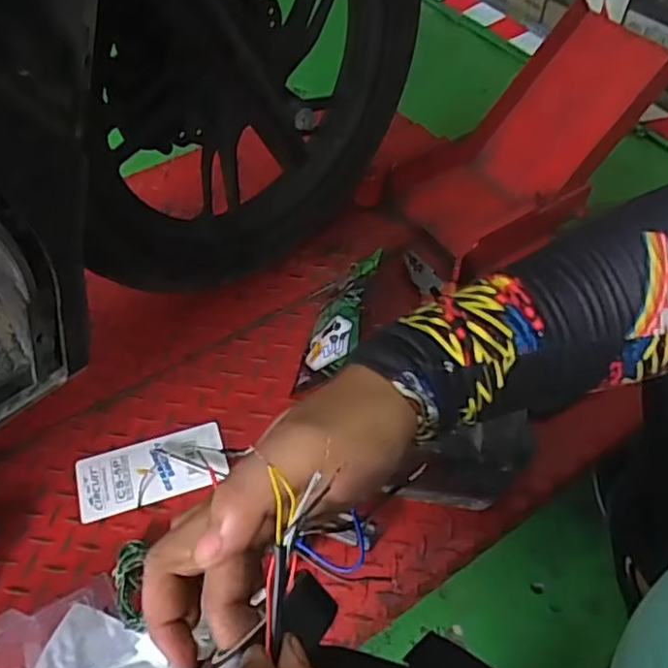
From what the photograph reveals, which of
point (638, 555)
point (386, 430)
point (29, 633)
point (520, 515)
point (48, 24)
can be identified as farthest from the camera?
point (638, 555)

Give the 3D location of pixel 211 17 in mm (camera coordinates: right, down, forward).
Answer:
(-95, -247, 504)

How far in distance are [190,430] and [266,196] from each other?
29.1 cm

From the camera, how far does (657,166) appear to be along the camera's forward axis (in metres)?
1.204

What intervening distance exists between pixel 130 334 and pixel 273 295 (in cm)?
17.5

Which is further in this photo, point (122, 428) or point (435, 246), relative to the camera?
point (435, 246)

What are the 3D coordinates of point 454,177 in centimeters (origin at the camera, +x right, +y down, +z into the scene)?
(17.0, -22.1, 91.1)

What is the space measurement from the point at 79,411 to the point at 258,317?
0.743 feet

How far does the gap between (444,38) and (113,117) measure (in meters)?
1.073

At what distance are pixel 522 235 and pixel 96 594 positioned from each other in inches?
25.27

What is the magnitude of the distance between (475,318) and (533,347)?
1.29 inches

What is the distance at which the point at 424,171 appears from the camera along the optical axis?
0.888 m

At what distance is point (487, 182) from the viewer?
0.911 metres

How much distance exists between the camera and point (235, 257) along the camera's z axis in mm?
763

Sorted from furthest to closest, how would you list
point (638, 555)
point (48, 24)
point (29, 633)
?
point (638, 555) → point (29, 633) → point (48, 24)

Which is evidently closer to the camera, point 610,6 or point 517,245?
point 517,245

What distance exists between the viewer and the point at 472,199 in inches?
35.62

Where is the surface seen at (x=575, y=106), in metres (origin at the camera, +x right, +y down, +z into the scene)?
(0.334, -0.315, 0.891)

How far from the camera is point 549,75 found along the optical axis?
2.931 feet

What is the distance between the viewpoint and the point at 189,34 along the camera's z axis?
1.680 feet

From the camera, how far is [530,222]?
0.831 meters

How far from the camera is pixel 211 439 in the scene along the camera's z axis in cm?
68.6
